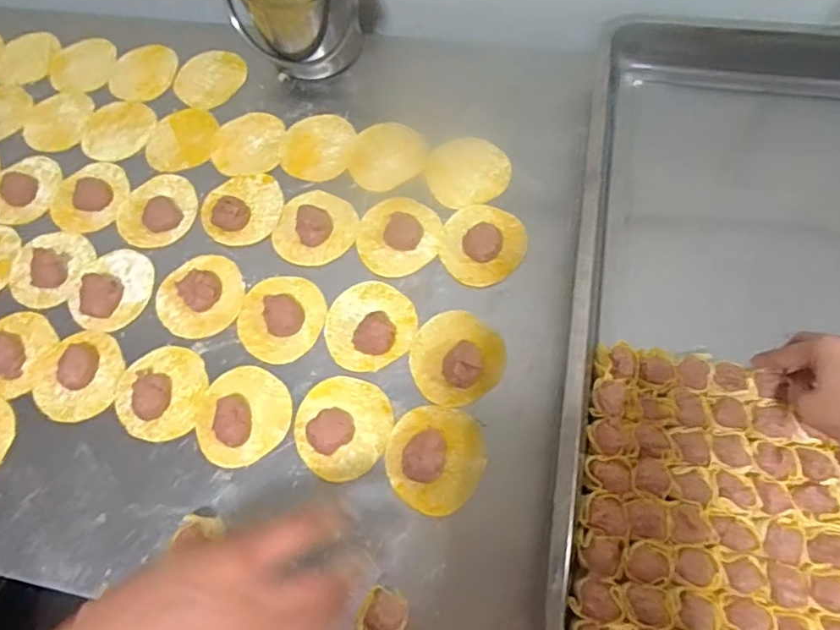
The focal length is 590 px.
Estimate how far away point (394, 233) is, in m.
0.564
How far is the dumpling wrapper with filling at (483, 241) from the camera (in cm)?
55.7
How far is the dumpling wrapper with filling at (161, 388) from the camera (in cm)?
52.1
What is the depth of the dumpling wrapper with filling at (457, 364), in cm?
51.1
